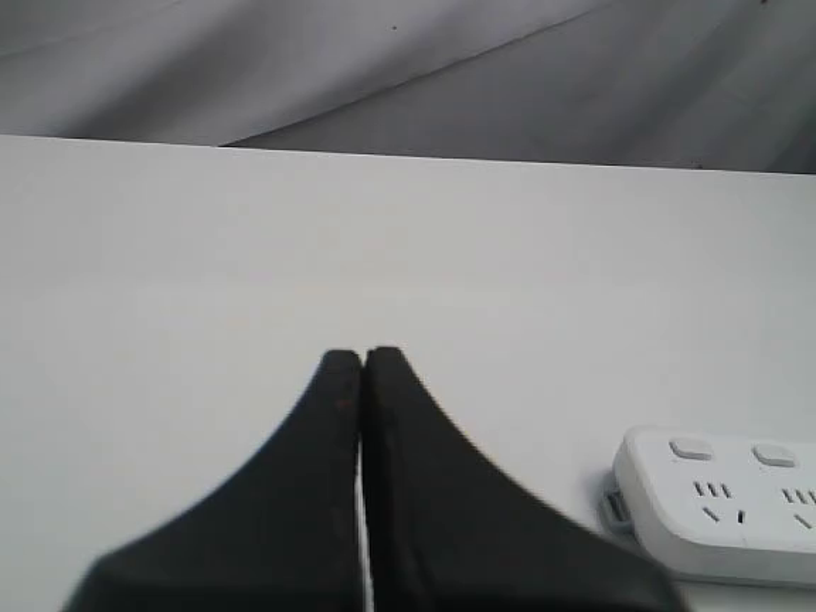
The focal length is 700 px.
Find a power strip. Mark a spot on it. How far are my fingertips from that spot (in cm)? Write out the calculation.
Where the fingertips would meet: pixel (370, 426), depth: about 12.0 cm
Power strip: pixel (717, 500), depth: about 30.7 cm
Ahead = object depth - fingertip depth = 30.7 - 12.0 = 18.7 cm
Right of the fingertips: about 15.4 cm
Down from the fingertips: about 8.2 cm
Distance = sqrt(ahead^2 + right^2 + down^2) = sqrt(18.7^2 + 15.4^2 + 8.2^2) = 25.6 cm
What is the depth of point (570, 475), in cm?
35.4
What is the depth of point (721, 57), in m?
1.057
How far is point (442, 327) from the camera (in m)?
0.459
